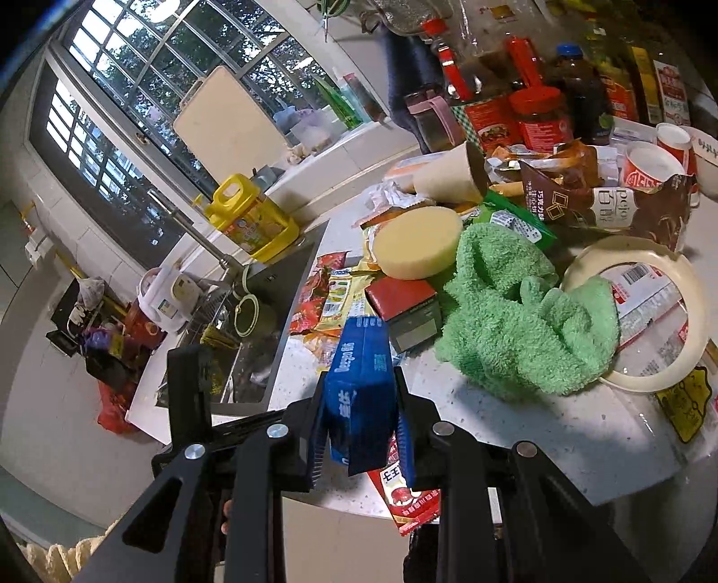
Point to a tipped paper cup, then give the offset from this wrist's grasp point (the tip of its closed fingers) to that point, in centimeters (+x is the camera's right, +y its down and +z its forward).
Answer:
(448,175), offset (10.3, -19.8, 16.0)

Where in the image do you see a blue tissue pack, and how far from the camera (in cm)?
(359, 395), 9.1 cm

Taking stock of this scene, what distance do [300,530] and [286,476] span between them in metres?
1.35

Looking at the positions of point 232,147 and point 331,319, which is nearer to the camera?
point 331,319

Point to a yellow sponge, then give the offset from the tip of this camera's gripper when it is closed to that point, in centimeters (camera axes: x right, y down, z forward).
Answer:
[417,242], offset (4.8, -9.7, 10.5)

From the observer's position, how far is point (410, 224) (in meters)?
0.26

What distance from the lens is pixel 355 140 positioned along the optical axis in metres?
0.50

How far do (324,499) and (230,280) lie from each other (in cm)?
63.1

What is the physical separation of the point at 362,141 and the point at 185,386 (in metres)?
0.54

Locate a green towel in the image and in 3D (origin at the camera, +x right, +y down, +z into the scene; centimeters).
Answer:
(515, 314), at (10.3, 0.2, 16.3)

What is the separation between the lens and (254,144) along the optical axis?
24.75 inches

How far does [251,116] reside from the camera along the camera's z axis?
566mm

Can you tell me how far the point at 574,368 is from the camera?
13.7 centimetres

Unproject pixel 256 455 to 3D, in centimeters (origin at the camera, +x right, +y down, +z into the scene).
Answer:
(-2.9, 4.0, 6.5)

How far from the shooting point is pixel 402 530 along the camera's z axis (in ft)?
0.53

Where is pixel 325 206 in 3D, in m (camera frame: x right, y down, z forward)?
(-0.086, -0.251, 0.623)

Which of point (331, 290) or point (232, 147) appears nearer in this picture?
point (331, 290)

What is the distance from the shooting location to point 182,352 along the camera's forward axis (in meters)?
0.18

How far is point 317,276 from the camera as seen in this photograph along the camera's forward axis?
0.39 metres

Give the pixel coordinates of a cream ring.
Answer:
(686, 287)

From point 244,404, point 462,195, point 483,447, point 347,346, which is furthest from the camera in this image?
point 244,404

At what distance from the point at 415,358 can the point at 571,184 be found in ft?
0.81
